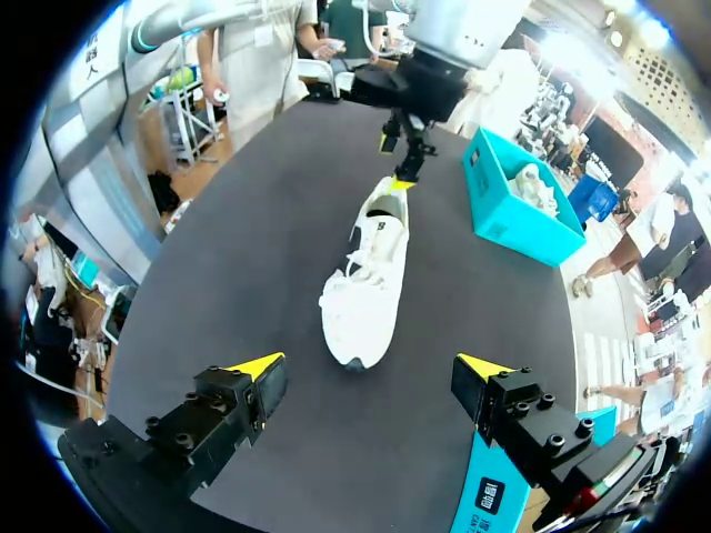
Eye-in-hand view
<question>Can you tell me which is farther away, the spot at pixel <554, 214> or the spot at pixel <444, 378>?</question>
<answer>The spot at pixel <554, 214> is more distant.</answer>
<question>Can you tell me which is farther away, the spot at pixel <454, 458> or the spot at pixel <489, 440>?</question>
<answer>The spot at pixel <454, 458> is more distant.</answer>
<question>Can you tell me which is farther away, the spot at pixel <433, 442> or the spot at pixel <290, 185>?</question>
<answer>The spot at pixel <290, 185> is more distant.</answer>
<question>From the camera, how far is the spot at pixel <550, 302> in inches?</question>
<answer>That's 18.0 inches.</answer>
